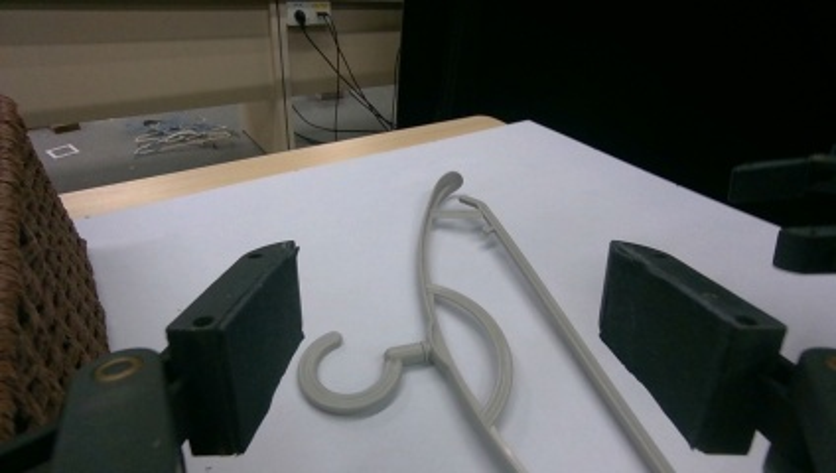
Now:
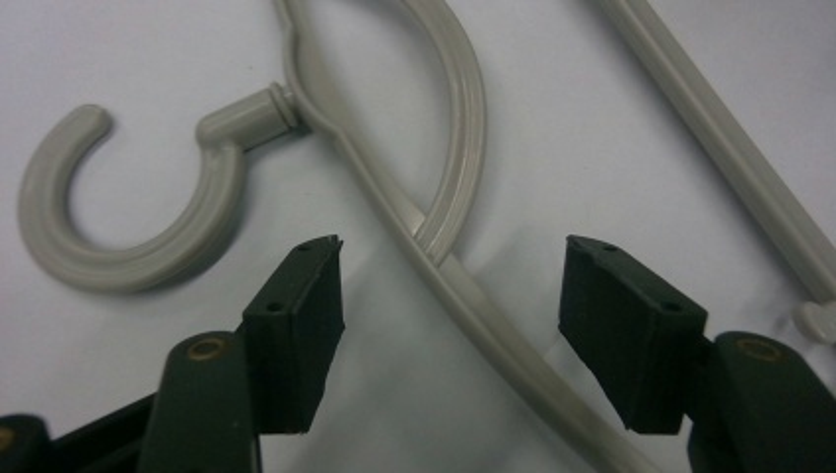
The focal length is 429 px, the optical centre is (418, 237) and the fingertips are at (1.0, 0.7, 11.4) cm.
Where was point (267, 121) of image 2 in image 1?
[417, 355]
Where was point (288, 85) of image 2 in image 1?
[429, 342]
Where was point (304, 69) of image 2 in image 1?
[435, 337]
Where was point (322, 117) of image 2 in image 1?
[442, 358]
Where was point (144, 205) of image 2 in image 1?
[351, 379]
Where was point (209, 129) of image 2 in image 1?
[392, 352]
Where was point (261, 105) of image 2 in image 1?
[416, 347]
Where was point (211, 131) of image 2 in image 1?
[393, 353]
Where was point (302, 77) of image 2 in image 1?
[434, 340]
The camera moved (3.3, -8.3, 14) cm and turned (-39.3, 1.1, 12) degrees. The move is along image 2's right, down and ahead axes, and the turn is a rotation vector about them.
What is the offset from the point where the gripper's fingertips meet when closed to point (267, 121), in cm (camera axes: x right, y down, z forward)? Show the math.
In image 1: (417, 355)
Lens distortion: small
Without the rotation = (417, 355) rotated by (39.3, -1.1, -12) degrees = (401, 47)
Shift in x = 401 - 267 = 134 px
Pixels from centre = 401 - 418 = -17 px
Depth = (focal length * move right - pixels from centre * move ahead) / shift = (429 * 3.3 - (-17) * 14) / 134 = (1415.7 - (-238)) / 134 = 1653.7 / 134 = 12.3 cm
Right of the camera = (x - centre x) * depth / focal length = (267 - 418) * 12.3 / 429 = -4.3 cm
Down from the camera = (y - centre y) * depth / focal length = (121 - 237) * 12.3 / 429 = -3.3 cm
Offset = (right, down, depth) - fingertips = (-4.3, -3.3, 12.3) - (1.0, 0.7, 11.4) = (-5.3, -4.0, 0.9) cm
Would closing now pinch that exact spot? no
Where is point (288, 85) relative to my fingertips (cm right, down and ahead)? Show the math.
In image 1: (429, 342)
Lens distortion: small
Without the rotation = (429, 342) rotated by (39.3, -1.1, -12) degrees = (411, 30)
Shift in x = 411 - 288 = 123 px
Pixels from centre = 411 - 418 = -7 px
Depth = (focal length * move right - pixels from centre * move ahead) / shift = (429 * 3.3 - (-7) * 14) / 123 = (1415.7 - (-98)) / 123 = 1513.7 / 123 = 12.3 cm
Right of the camera = (x - centre x) * depth / focal length = (288 - 418) * 12.3 / 429 = -3.7 cm
Down from the camera = (y - centre y) * depth / focal length = (85 - 237) * 12.3 / 429 = -4.4 cm
Offset = (right, down, depth) - fingertips = (-3.7, -4.4, 12.3) - (1.0, 0.7, 11.4) = (-4.7, -5.1, 0.9) cm
Would closing now pinch that exact spot? no
